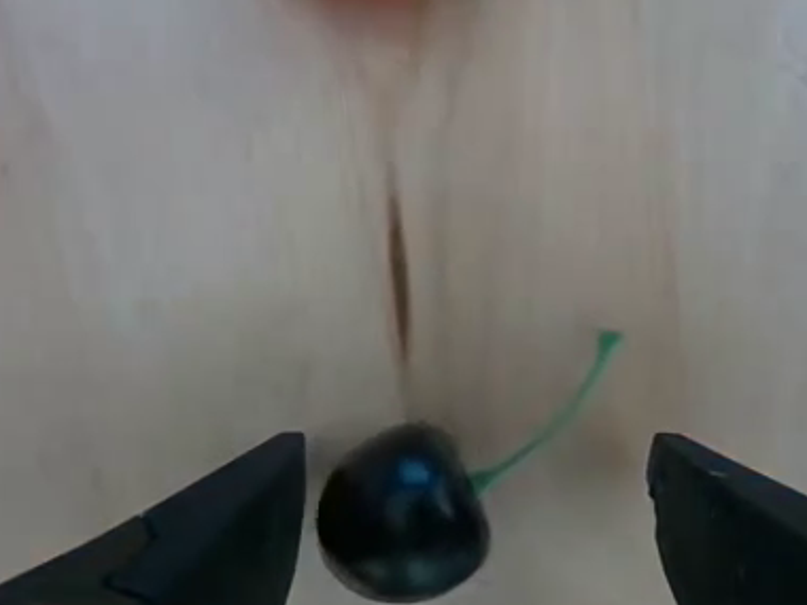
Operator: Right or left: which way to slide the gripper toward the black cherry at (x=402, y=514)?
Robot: left
